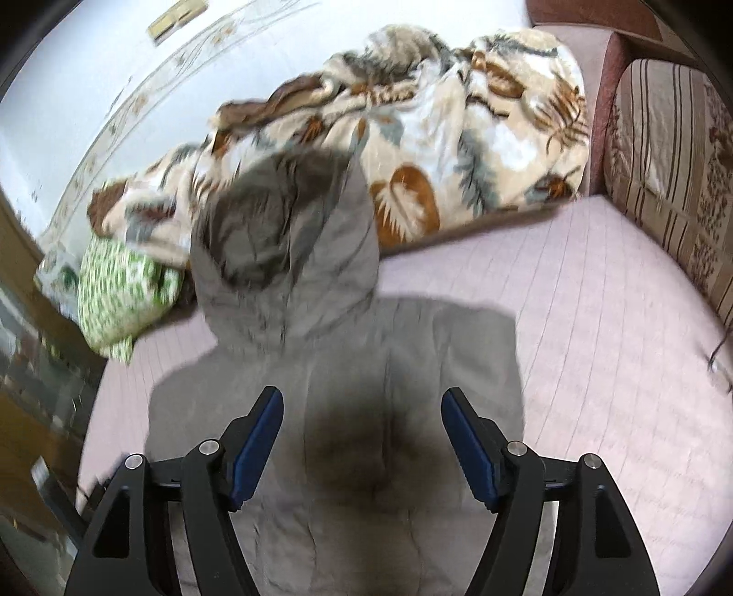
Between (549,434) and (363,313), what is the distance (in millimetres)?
247

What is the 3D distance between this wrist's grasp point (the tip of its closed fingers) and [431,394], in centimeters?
11.5

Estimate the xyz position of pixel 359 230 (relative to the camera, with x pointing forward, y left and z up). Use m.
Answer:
(0.330, 0.003, 0.103)

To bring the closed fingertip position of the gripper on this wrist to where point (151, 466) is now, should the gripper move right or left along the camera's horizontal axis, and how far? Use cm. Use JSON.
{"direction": "left", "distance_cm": 6.7}

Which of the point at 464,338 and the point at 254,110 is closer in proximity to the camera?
the point at 464,338

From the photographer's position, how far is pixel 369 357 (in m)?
0.26

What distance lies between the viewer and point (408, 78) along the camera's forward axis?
14.93 inches

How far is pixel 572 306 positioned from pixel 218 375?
422 millimetres

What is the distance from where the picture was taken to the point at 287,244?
37.9 centimetres

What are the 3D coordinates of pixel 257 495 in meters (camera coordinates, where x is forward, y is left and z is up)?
(0.244, 0.113, -0.192)

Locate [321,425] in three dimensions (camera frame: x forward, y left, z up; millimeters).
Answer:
(224, 34, -91)

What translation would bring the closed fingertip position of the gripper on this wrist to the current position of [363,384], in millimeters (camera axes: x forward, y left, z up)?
(102, 0, -20)

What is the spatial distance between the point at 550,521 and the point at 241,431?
0.23m

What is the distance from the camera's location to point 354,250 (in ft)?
1.10

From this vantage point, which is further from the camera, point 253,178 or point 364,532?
point 253,178

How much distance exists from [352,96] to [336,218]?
256mm

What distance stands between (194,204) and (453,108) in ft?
1.46

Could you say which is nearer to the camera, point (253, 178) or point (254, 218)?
point (253, 178)

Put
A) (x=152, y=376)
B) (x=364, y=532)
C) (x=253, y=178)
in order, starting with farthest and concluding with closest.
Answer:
(x=152, y=376), (x=253, y=178), (x=364, y=532)

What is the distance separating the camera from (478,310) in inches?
9.40

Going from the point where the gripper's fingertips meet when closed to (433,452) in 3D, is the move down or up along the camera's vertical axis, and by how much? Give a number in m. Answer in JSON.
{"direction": "down", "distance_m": 0.069}

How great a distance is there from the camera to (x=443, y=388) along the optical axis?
22.5cm

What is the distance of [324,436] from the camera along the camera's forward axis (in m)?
0.22

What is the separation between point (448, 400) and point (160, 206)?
57.8cm

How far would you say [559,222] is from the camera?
35.9 cm

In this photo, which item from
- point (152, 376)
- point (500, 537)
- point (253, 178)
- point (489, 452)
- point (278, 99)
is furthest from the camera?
point (152, 376)

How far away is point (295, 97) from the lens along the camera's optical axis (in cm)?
36.2
